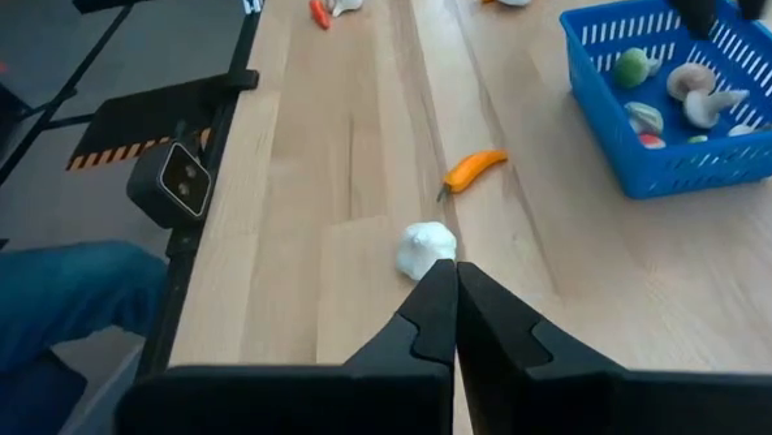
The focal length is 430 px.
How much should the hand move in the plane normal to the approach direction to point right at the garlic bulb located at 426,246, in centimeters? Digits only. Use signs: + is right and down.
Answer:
(-0.6, 5.1)
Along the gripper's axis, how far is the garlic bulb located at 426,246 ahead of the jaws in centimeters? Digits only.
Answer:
12.2
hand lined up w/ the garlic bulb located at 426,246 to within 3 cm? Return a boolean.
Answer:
False
